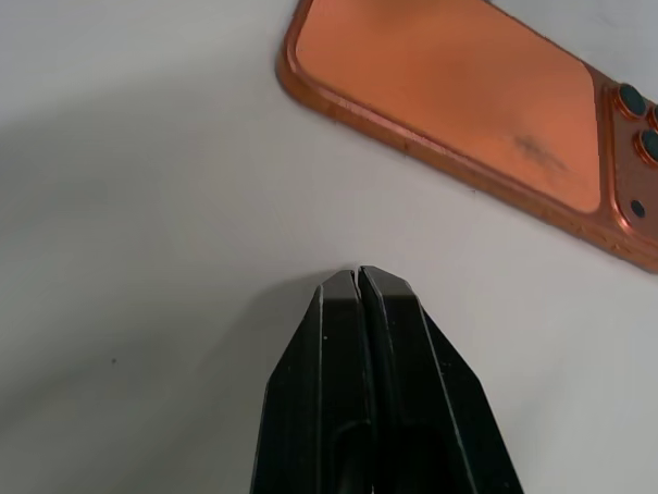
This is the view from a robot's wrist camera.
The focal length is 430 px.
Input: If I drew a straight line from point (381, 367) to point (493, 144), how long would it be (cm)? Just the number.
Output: 8.6
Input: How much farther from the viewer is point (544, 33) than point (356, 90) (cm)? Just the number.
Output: 6.1
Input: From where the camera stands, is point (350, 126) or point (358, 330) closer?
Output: point (358, 330)
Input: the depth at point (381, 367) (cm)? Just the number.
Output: 6.5
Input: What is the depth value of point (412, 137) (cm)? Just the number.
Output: 11.4
